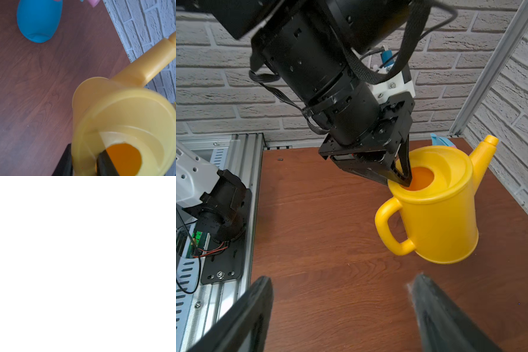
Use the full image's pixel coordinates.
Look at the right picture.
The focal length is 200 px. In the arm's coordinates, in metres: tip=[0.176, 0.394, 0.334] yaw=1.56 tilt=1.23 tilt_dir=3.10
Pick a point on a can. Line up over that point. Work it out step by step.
Can: pixel (436, 215)
Going straight down, the gripper lands at: (323, 351)
Offset right in the image ≈ 0.104 m
Offset up in the image ≈ 0.089 m
Image right, in the arm's axes = (cos(yaw), sin(yaw)) = (cos(1.56), sin(1.56)) = (0.011, 1.000)
Image up, in the arm's axes = (-sin(yaw), cos(yaw)) = (-1.000, 0.011)
Move = offset right · image right + offset up · image up = 0.104 · (0.011, 1.000) + 0.089 · (-1.000, 0.011) = (-0.088, 0.105) m
New position = tip + move = (0.176, 0.394) + (-0.088, 0.105) = (0.088, 0.499) m
Distance to move = √((-0.088)² + 0.105²) = 0.137 m
Lined up to begin with (within 0.02 m)? 0.137 ≥ 0.02, so no
